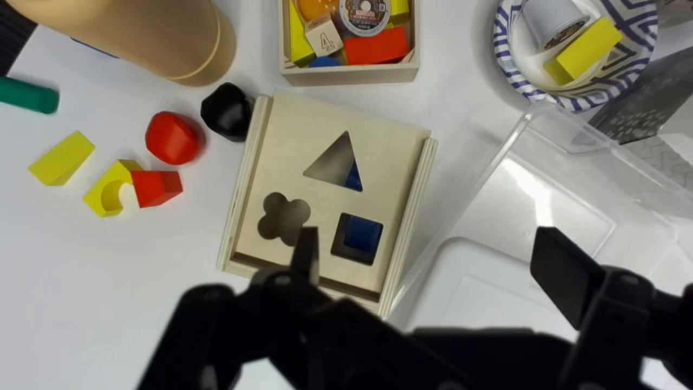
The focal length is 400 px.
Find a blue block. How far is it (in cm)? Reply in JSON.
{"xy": [363, 234], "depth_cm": 31.4}
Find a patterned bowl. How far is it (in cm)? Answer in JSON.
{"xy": [574, 97], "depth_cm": 39.0}
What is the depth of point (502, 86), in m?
0.423
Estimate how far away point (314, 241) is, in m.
0.142
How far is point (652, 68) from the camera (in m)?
0.382
